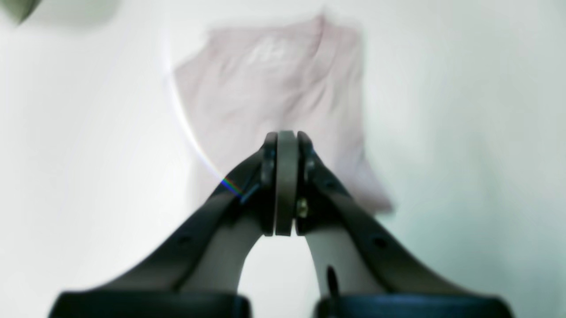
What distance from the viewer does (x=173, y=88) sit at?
0.283 metres

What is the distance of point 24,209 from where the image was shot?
244 millimetres

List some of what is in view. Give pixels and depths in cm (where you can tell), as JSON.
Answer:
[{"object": "white table", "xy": [464, 132], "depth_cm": 26.4}, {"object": "T-shirt", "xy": [283, 79]}]

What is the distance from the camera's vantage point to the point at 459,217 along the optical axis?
25.0 centimetres

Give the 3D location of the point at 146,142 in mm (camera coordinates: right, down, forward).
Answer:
(-158, -21, 268)

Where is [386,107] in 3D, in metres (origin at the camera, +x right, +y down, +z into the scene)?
(0.113, -0.062, 0.277)

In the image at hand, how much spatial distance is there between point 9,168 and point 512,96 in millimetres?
564

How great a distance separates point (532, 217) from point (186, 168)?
14.56 inches

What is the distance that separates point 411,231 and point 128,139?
0.322 metres

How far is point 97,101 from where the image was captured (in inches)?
10.76

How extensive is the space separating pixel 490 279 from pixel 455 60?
0.245 m

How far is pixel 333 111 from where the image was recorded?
278 mm

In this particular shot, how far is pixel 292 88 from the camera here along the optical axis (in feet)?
0.941

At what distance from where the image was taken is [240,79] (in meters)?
0.290

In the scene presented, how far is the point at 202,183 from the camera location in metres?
0.259
